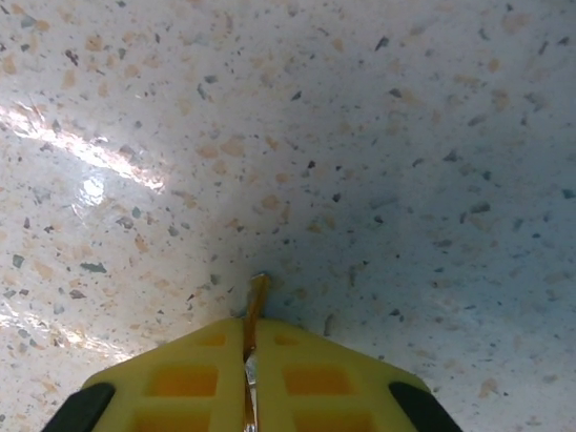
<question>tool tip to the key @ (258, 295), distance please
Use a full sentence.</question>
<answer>Distance from the claw tips to the key @ (258, 295) is estimated at 11 millimeters.</answer>
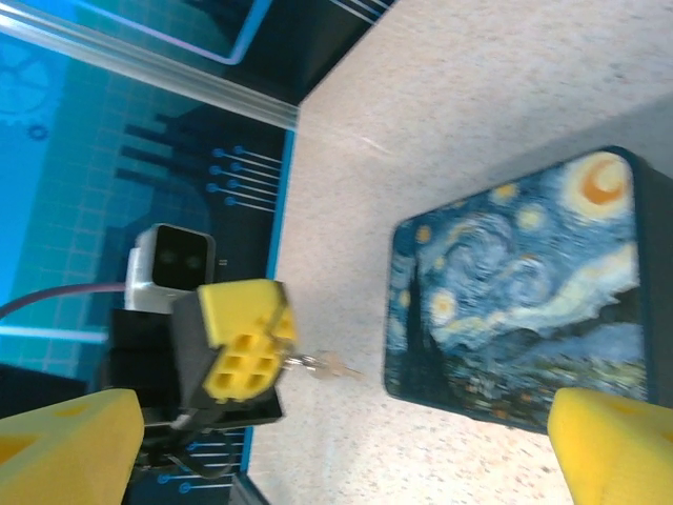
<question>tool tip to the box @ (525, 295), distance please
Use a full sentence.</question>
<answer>Distance from the claw tips to the box @ (525, 295) is estimated at 146 millimeters.</answer>
